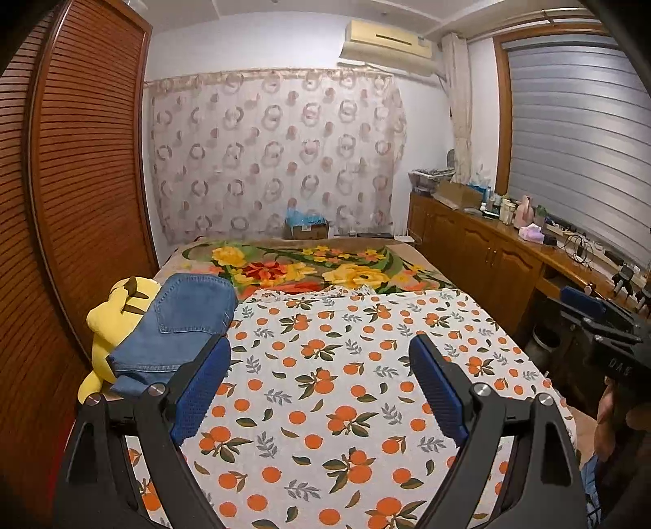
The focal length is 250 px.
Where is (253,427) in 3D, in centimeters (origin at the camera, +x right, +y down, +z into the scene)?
(-7.8, 18.4, 25.4)

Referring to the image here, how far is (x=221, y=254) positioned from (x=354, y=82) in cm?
173.2

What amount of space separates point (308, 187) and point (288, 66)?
1082mm

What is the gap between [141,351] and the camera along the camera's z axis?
0.927ft

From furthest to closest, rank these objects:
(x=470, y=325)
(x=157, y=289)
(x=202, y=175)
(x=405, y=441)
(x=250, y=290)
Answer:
(x=202, y=175)
(x=250, y=290)
(x=157, y=289)
(x=470, y=325)
(x=405, y=441)

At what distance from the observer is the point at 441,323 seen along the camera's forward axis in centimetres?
43.2

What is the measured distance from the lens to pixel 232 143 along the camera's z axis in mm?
1741

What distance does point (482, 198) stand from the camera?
61.04 inches

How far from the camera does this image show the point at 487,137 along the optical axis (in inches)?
57.68

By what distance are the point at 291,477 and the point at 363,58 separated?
2382 millimetres

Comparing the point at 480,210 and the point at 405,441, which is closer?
the point at 405,441

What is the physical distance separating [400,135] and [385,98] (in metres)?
0.362

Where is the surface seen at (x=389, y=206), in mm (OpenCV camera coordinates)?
(633, -602, 2132)

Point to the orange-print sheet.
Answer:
[346,386]

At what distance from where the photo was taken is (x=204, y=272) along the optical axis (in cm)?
107.5

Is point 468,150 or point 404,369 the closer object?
point 404,369

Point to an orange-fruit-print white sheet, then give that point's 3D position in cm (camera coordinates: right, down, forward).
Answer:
(325, 390), at (1.0, 15.7, 31.3)

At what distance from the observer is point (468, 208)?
1556 millimetres

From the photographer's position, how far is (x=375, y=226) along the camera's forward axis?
2193mm

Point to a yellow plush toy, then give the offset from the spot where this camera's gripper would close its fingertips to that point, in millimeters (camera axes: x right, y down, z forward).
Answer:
[109, 321], offset (-530, 86, 338)
